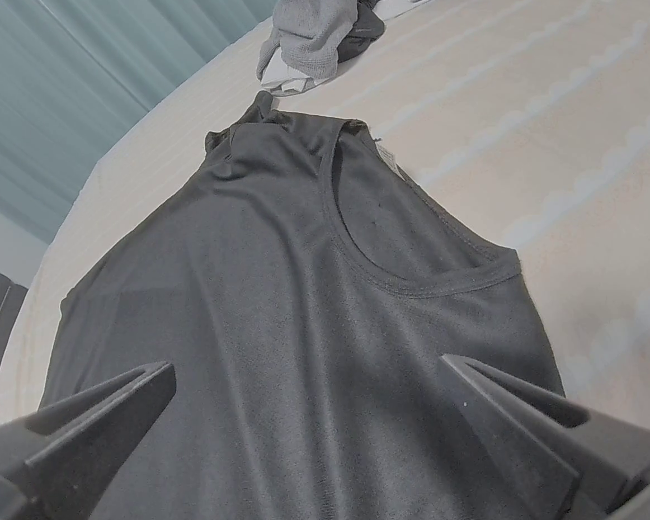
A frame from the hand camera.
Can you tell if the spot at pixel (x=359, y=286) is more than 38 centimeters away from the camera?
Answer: No
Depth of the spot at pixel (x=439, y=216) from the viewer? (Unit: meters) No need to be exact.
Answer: The camera is 0.18 meters from the spot at pixel (x=439, y=216).
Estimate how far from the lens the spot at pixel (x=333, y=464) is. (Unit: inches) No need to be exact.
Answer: Its depth is about 5 inches.
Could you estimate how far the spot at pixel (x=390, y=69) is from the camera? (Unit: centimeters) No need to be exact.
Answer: The spot at pixel (x=390, y=69) sits about 29 centimeters away.
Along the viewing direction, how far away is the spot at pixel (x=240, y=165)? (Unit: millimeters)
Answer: I'd estimate 313 millimeters.
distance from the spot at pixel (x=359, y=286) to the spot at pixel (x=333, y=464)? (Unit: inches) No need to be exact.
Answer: It comes to 4 inches.
